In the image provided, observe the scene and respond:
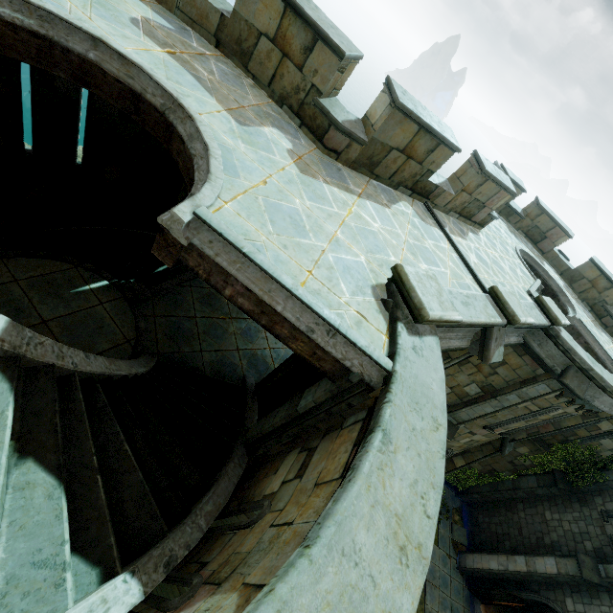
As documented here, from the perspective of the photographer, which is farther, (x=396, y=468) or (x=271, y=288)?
(x=271, y=288)

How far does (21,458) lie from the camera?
2576mm

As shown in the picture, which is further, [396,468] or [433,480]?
[433,480]

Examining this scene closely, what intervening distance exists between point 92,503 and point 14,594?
72 cm

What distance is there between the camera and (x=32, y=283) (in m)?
6.00

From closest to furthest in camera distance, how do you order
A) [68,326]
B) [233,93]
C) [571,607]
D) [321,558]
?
[321,558]
[233,93]
[68,326]
[571,607]

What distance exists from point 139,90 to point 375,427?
196 inches

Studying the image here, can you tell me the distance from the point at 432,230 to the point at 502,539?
1661 centimetres

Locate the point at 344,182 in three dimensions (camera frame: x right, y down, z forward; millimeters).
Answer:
(722, -2368, 5852)

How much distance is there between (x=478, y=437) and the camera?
12.4m

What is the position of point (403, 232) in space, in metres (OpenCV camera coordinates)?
(1.96, -1.50, 6.19)

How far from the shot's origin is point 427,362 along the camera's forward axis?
3773 mm

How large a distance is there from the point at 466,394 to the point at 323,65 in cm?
1068

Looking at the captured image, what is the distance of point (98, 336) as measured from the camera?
614 centimetres

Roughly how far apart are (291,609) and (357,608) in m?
0.46

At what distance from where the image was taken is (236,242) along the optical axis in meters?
3.06

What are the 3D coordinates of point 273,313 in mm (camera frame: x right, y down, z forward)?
(-359, 78, 3334)

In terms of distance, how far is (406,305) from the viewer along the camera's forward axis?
4.24 metres

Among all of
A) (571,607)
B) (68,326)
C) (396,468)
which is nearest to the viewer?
(396,468)

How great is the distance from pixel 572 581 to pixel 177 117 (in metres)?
19.8

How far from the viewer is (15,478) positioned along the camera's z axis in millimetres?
2496

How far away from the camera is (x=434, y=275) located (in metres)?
4.76

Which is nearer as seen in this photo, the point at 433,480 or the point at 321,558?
the point at 321,558
